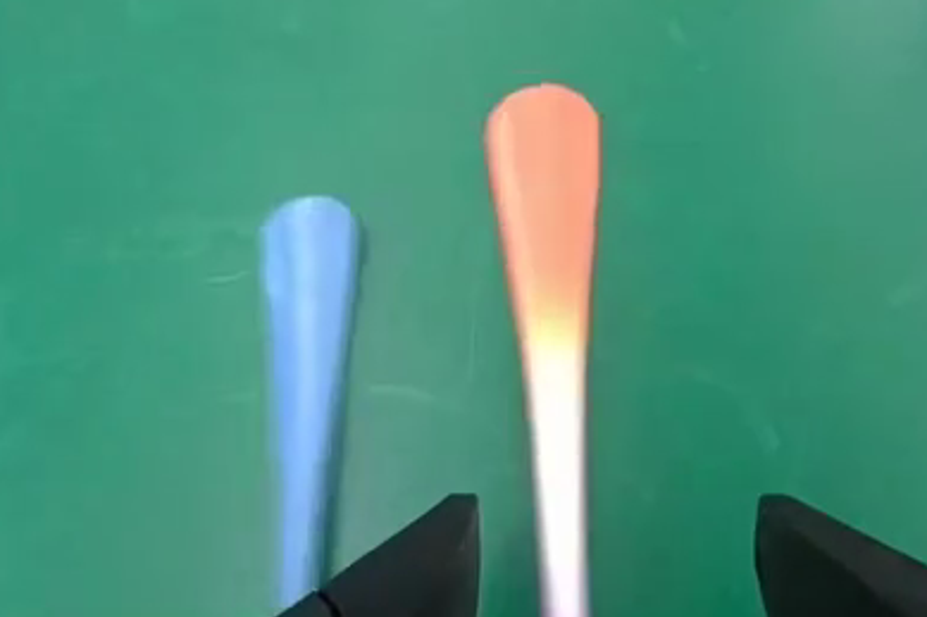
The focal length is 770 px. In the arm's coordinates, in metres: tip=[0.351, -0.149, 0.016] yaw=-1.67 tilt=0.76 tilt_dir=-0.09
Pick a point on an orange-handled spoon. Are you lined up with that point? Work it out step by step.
Orange-handled spoon: at (544, 122)
Where the gripper would land if lowered straight down: (612, 556)
Error right in the picture ≈ -0.011 m
Error up in the picture ≈ 0.088 m
Picture right, in the arm's axes = (cos(yaw), sin(yaw)) = (cos(-1.67), sin(-1.67)) = (-0.099, -0.995)
Picture up, in the arm's axes = (-sin(yaw), cos(yaw)) = (0.995, -0.099)
Move = error right × picture right + error up × picture up = -0.011 × (-0.099, -0.995) + 0.088 × (0.995, -0.099) = (0.089, 0.002) m
Goal = tip + move = (0.351, -0.149) + (0.089, 0.002) = (0.440, -0.147) m
Length of the move = √(0.089² + 0.002²) = 0.089 m
Lined up (within 0.02 m)? 0.089 ≥ 0.02, so no
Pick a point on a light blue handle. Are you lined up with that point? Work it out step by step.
Light blue handle: at (310, 258)
Where the gripper would land if lowered straight down: (612, 556)
Error right in the picture ≈ -0.055 m
Error up in the picture ≈ 0.056 m
Picture right, in the arm's axes = (cos(yaw), sin(yaw)) = (cos(-1.67), sin(-1.67)) = (-0.099, -0.995)
Picture up, in the arm's axes = (-sin(yaw), cos(yaw)) = (0.995, -0.099)
Move = error right × picture right + error up × picture up = -0.055 × (-0.099, -0.995) + 0.056 × (0.995, -0.099) = (0.061, 0.049) m
Goal = tip + move = (0.351, -0.149) + (0.061, 0.049) = (0.412, -0.100) m
Length of the move = √(0.061² + 0.049²) = 0.078 m
Lined up (within 0.02 m)? 0.078 ≥ 0.02, so no
